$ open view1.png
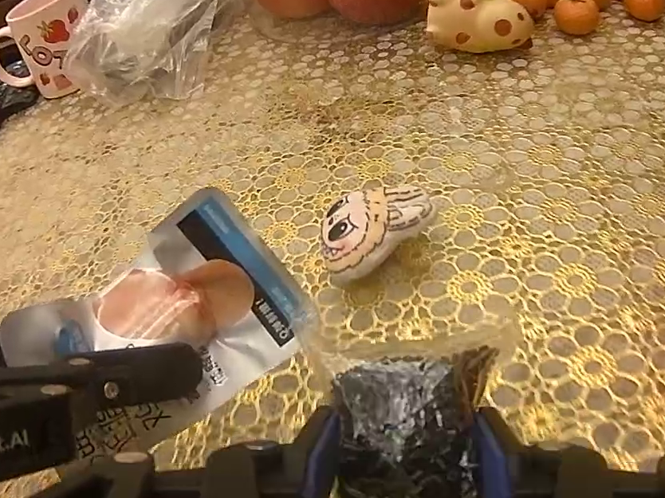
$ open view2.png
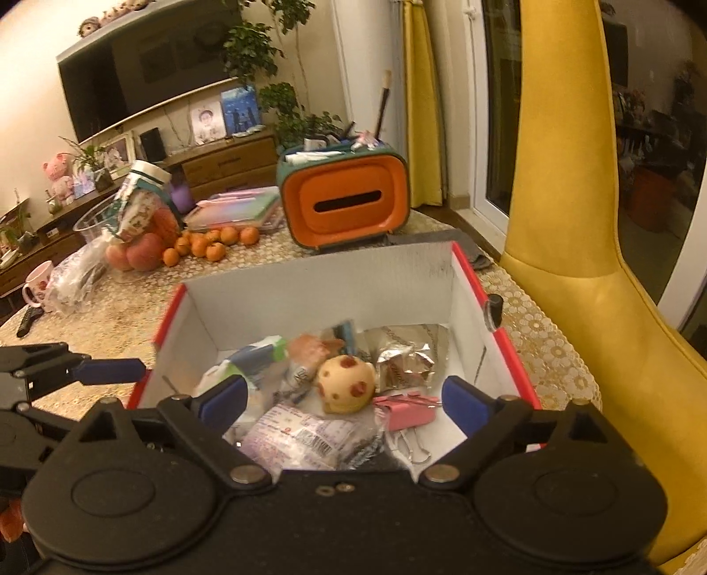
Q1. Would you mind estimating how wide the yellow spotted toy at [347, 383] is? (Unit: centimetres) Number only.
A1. 5.0

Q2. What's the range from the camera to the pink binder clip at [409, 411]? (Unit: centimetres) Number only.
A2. 26.2

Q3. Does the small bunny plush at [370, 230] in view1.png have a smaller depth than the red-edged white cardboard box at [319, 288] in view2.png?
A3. Yes.

